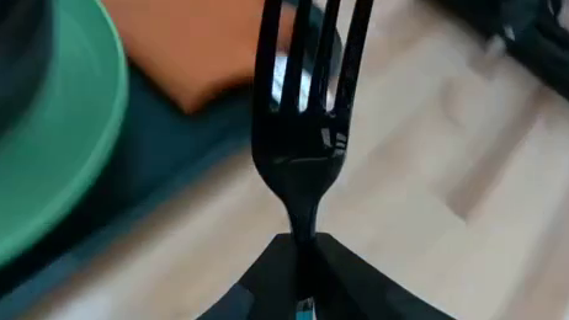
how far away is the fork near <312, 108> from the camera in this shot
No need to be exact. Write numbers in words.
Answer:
one hundred millimetres
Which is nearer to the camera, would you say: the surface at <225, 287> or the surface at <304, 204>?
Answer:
the surface at <304, 204>
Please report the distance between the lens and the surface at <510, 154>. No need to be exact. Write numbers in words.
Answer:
three hundred forty-seven millimetres
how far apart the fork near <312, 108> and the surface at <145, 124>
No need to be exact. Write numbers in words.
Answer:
one hundred ninety millimetres
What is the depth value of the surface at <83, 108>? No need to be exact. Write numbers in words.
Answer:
two hundred thirty-one millimetres
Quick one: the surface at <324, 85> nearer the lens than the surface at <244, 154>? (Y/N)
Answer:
Y
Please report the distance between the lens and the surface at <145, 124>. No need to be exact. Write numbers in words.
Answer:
two hundred sixty-two millimetres
